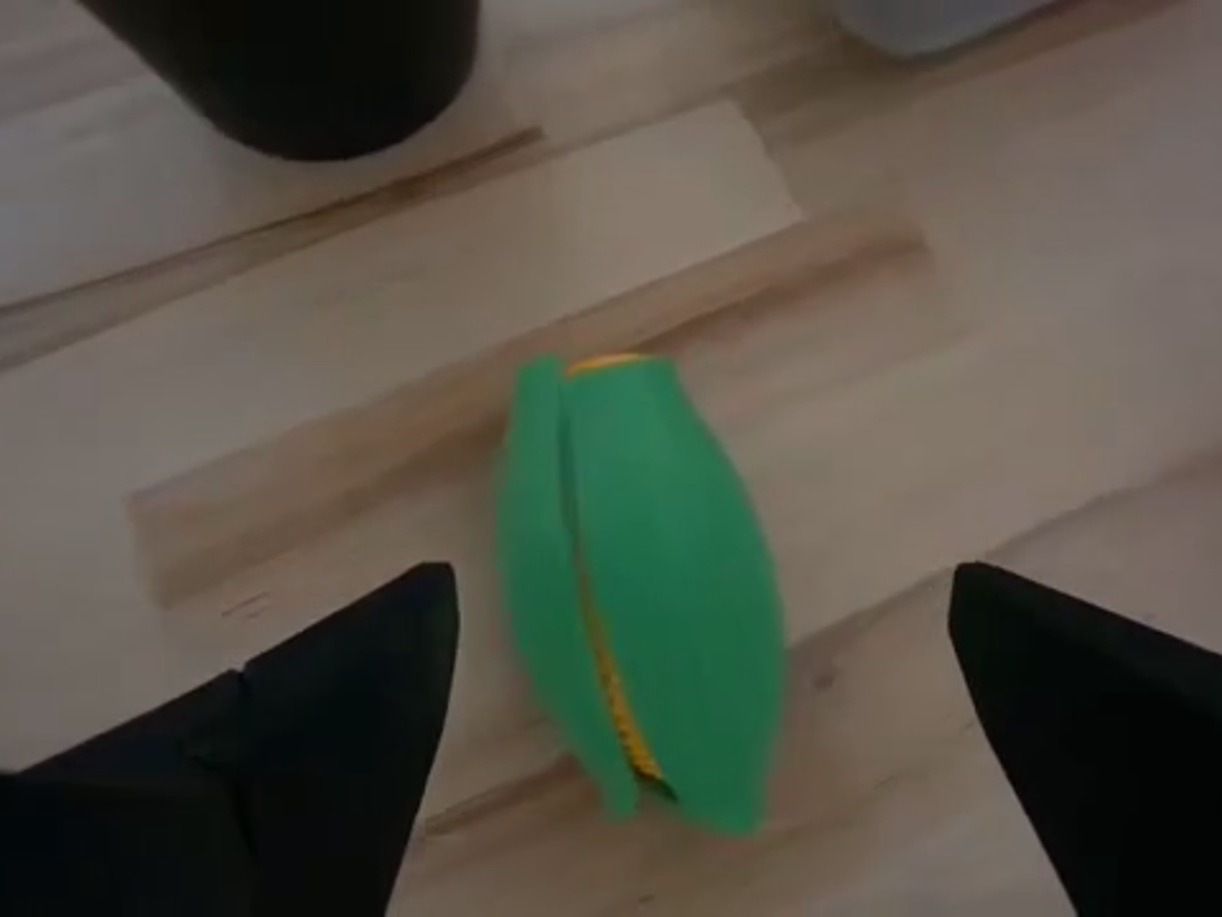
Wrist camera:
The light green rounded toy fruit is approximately 5 cm in width.
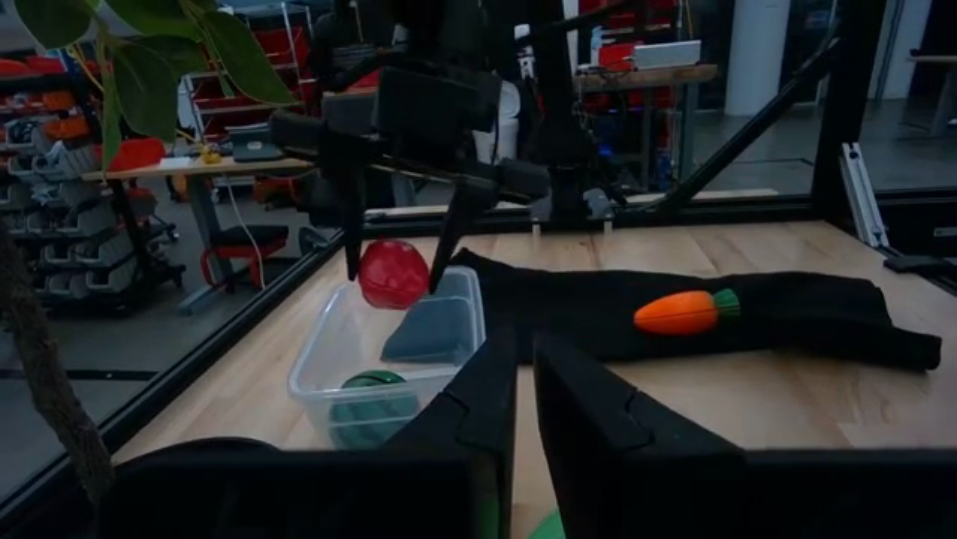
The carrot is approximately 4 cm in width.
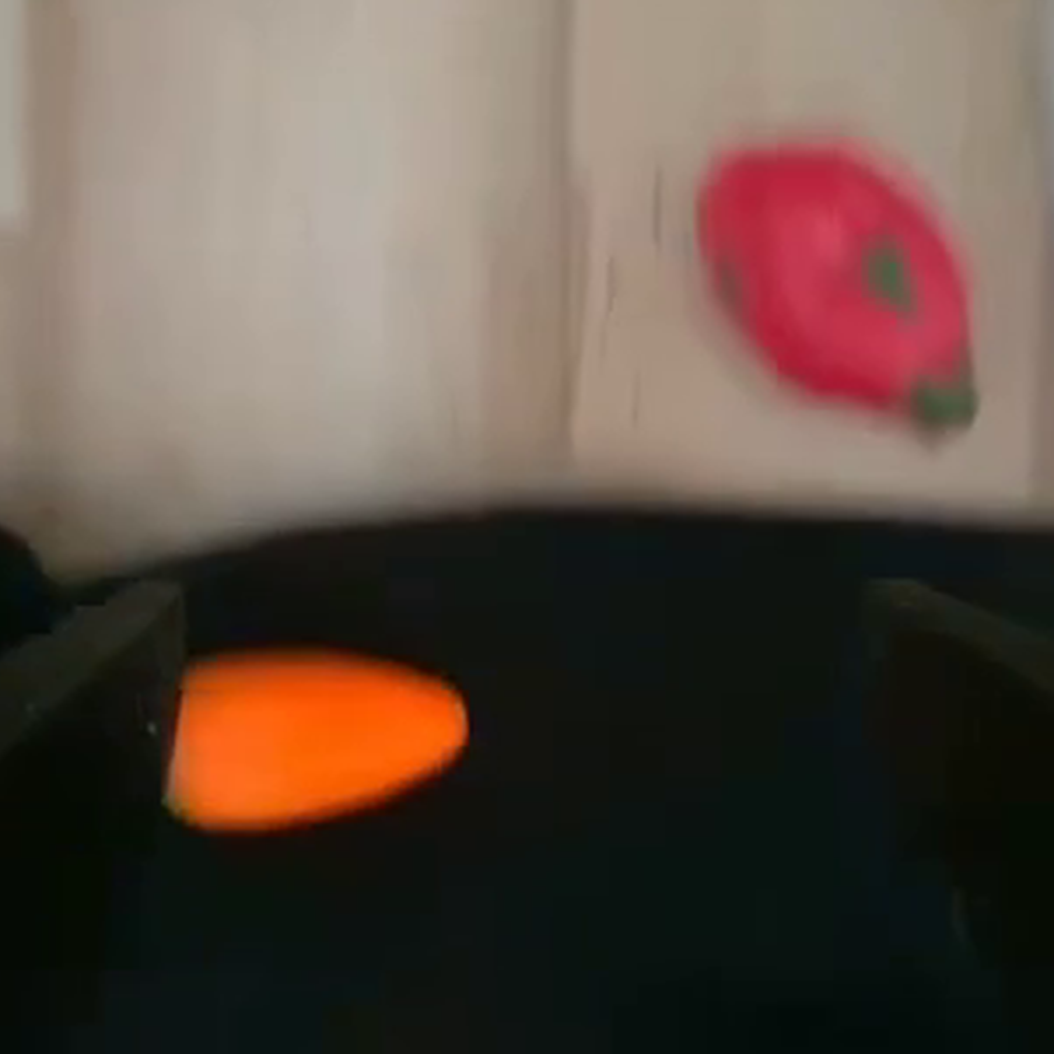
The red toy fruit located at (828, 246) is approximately 5 cm in width.
